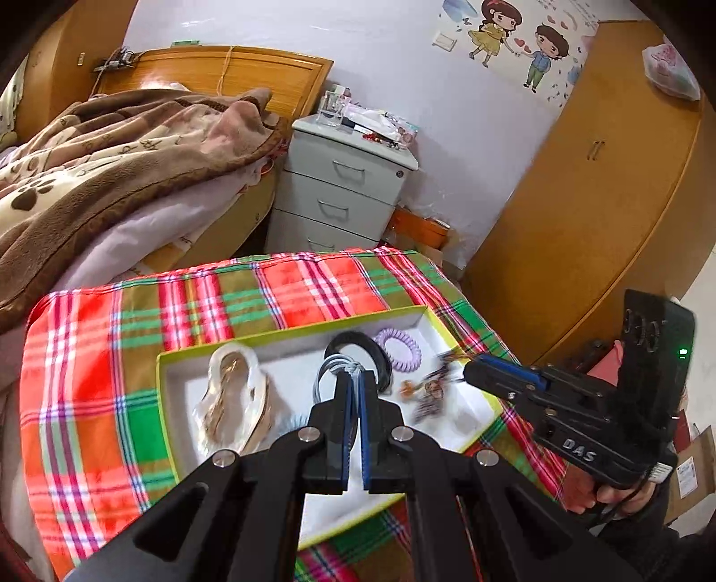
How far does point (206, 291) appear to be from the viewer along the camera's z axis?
249 mm

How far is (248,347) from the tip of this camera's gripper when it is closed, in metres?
0.103

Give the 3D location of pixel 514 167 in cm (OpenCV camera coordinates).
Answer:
(80.9, -70.6, 108.0)

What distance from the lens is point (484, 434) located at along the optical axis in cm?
25.1

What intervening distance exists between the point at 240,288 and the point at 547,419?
28.2 cm

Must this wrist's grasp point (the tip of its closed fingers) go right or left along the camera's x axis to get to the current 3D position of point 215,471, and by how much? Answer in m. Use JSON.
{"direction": "left", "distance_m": 0.038}

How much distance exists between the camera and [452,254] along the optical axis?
143.7cm

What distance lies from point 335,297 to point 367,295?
0.044 metres

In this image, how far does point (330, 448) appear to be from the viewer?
0.075 meters

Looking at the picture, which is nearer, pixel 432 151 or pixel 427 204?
pixel 432 151

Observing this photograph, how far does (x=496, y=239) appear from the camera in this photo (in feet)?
4.063

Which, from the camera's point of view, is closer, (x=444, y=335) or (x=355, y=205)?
(x=444, y=335)

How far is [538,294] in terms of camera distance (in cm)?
85.9

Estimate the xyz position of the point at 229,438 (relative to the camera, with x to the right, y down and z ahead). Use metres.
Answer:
(-0.081, 0.085, 0.153)

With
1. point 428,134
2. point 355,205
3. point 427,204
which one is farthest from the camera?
point 427,204

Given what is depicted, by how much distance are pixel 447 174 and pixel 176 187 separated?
1.173 meters

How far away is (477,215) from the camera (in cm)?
127.6

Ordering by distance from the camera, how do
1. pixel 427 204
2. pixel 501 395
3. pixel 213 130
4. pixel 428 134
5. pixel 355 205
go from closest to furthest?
pixel 501 395, pixel 213 130, pixel 355 205, pixel 428 134, pixel 427 204

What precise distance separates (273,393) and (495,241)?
53.89 inches

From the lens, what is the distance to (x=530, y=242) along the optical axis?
0.963 metres

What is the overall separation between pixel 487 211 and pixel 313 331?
135.8cm

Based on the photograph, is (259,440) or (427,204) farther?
(427,204)

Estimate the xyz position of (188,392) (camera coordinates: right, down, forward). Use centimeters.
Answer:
(-12.8, 6.6, 17.9)

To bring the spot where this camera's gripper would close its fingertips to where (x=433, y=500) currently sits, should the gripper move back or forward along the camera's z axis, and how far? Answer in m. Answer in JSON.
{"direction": "back", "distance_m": 0.077}

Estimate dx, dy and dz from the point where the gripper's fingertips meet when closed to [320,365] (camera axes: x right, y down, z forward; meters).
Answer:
(-0.030, 0.017, 0.114)

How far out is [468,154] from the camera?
1081mm

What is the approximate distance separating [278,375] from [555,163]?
52.61 inches
